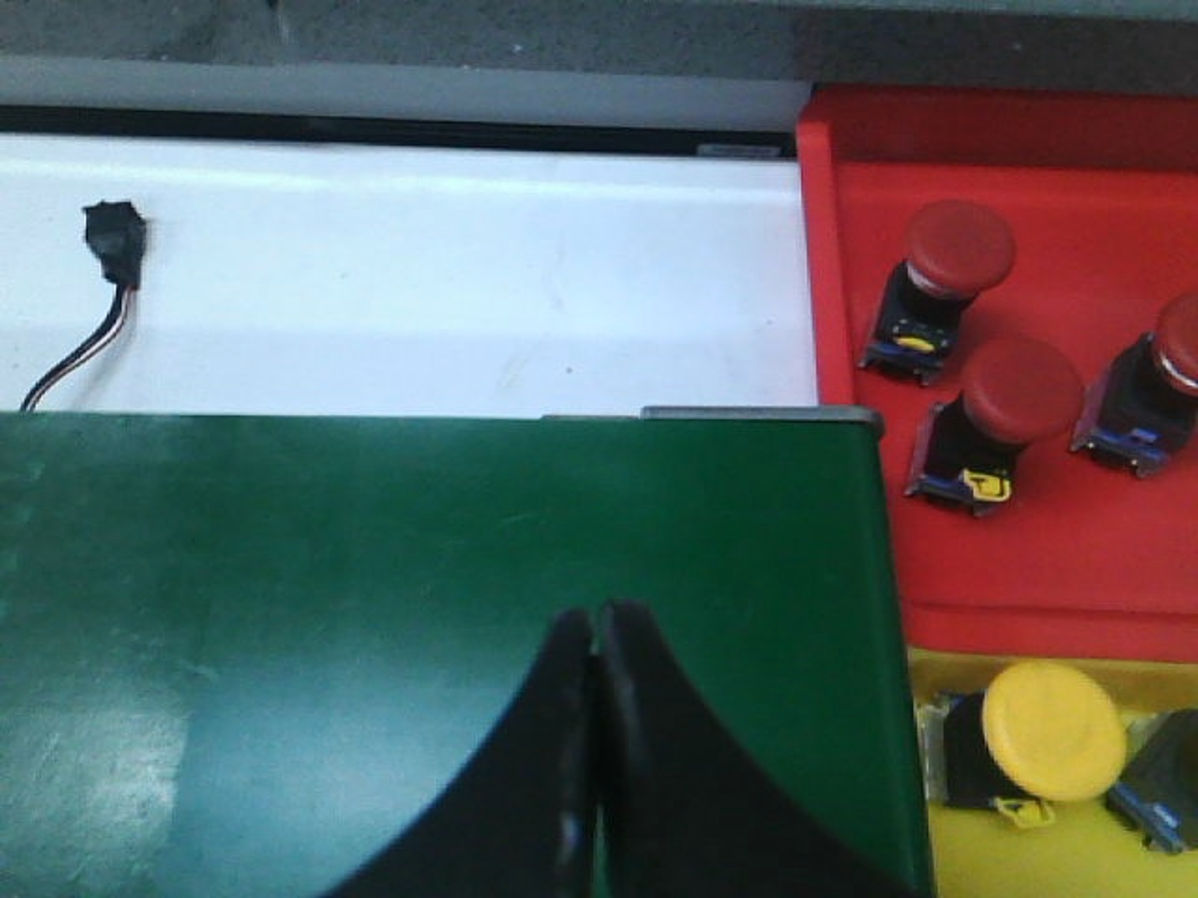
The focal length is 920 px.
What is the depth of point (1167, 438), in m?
0.334
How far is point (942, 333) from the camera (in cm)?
34.3
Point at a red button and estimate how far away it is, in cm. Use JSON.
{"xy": [1021, 388], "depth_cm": 29.3}
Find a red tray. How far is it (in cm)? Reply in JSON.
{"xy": [1079, 569], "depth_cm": 34.5}
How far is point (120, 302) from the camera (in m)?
0.388
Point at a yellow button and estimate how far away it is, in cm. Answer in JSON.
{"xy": [1051, 721], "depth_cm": 25.2}
